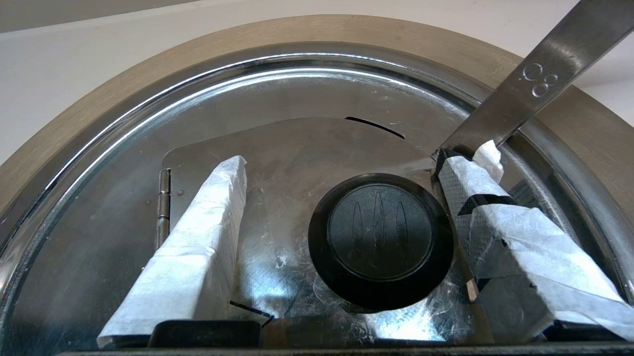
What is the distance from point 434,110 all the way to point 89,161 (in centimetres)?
14.6

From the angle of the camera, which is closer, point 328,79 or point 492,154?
point 492,154

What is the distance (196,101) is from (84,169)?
2.12 inches

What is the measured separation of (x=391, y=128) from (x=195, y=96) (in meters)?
0.089

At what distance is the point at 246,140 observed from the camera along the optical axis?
5.48 inches

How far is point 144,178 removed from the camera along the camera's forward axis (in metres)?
0.133

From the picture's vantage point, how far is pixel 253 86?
150 millimetres

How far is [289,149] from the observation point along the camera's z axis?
5.36 inches

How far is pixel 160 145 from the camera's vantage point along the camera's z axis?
13.9cm

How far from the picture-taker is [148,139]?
13.9 cm

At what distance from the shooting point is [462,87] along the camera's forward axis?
0.441ft

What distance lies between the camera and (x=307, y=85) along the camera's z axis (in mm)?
152

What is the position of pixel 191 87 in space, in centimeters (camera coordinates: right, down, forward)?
(-5.8, -4.2, 14.4)

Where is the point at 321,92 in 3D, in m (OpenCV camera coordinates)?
(0.001, -0.040, 0.148)

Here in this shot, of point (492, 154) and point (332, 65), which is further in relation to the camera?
point (332, 65)

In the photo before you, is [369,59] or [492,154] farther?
[369,59]

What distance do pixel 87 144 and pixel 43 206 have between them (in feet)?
0.096

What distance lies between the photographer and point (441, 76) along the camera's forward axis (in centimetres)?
14.0

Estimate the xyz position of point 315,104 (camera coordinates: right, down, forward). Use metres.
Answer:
(-0.002, -0.034, 0.144)

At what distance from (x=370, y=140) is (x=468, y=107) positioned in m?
0.042
